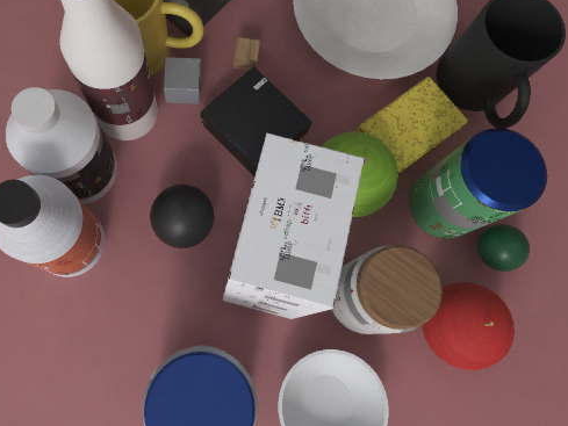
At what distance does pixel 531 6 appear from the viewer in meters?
0.508

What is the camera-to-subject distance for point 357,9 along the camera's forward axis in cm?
58.1

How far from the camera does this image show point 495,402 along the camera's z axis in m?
0.513

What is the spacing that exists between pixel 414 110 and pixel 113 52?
0.291 meters

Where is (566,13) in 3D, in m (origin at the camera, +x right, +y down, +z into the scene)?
(0.302, -0.215, 0.615)

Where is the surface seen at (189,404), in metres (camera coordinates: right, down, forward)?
(-0.063, 0.127, 0.370)

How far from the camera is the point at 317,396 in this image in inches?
19.29

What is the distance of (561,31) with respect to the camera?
49.2cm

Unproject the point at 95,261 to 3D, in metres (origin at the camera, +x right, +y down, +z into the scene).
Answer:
(-0.170, 0.044, 0.488)

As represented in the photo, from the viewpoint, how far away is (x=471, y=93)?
1.784 feet

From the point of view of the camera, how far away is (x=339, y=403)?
0.491m

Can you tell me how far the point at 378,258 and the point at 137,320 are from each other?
0.220m

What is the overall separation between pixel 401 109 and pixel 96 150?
28.5 cm

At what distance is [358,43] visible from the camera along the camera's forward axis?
572 mm

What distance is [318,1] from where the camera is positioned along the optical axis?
0.572 meters
